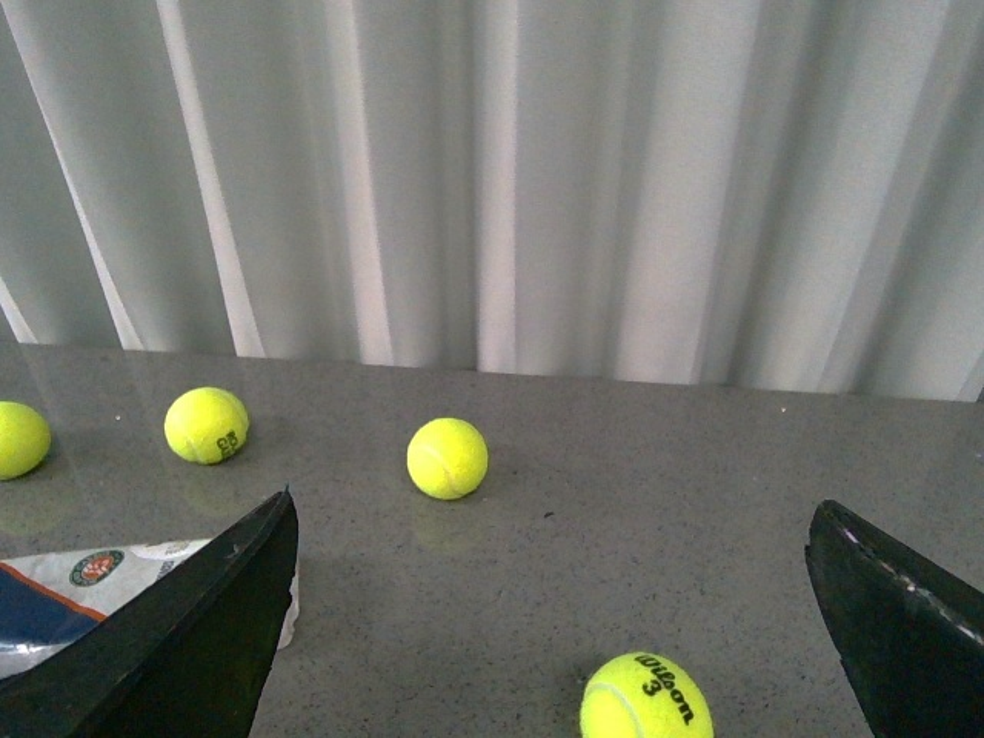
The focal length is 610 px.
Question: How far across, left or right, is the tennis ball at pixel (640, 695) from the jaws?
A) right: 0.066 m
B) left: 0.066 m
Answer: A)

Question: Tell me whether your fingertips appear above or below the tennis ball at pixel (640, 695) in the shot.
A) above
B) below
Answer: A)

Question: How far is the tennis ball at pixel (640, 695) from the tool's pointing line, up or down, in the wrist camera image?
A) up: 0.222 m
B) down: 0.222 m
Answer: B)

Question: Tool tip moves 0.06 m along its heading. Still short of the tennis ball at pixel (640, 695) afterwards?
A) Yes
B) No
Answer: A)

